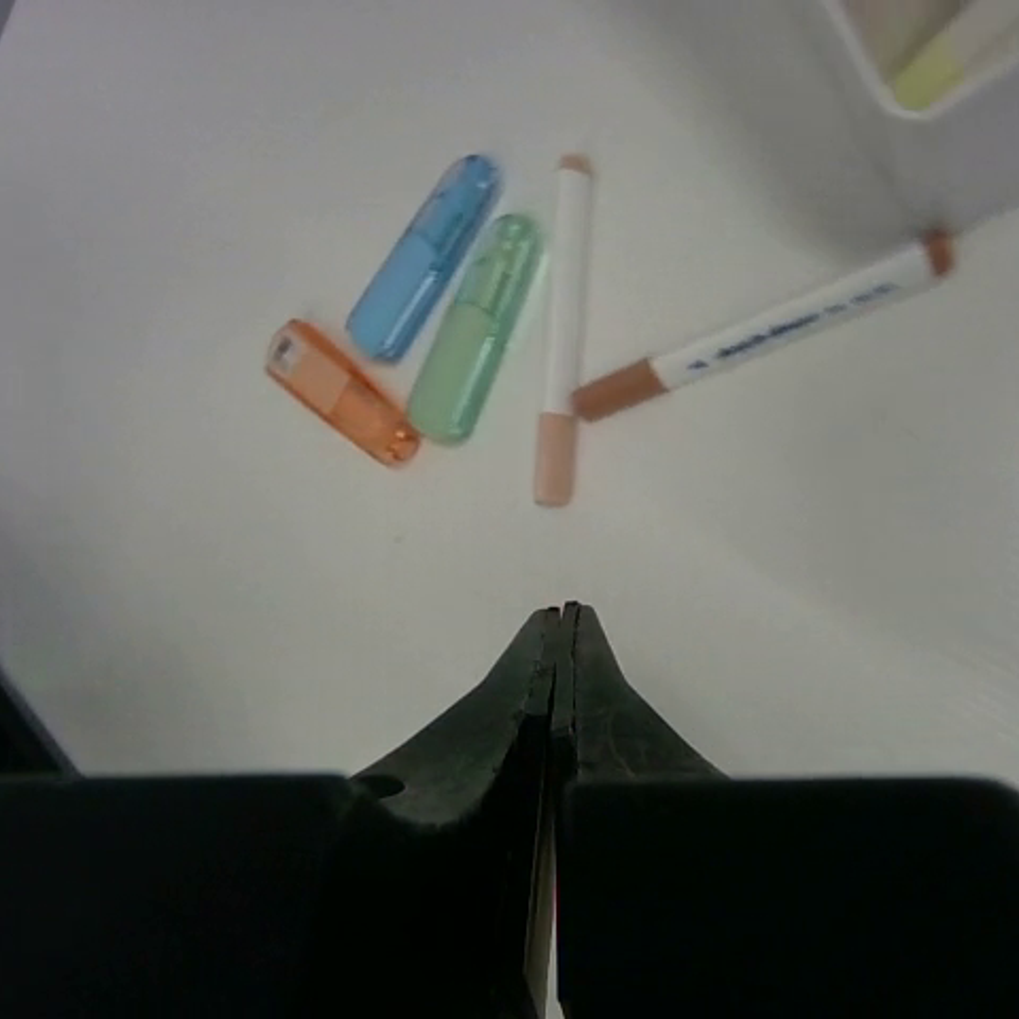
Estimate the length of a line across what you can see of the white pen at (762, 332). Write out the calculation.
True size ≈ 12.2 cm
Edges: (576, 413), (952, 250)
Size in the image = √((952 - 576)² + (413 - 250)²) = 410 px
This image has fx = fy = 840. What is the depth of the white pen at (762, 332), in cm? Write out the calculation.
Depth = focal length × true size / size in the image = 840 × 12.2 / 410 = 25.0 cm
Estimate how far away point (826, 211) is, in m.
0.254
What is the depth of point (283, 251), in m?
0.363
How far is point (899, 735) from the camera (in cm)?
23.0
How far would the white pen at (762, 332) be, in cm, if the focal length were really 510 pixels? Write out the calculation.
Depth = focal length × true size / size in the image = 510 × 12.2 / 410 = 15.2 cm
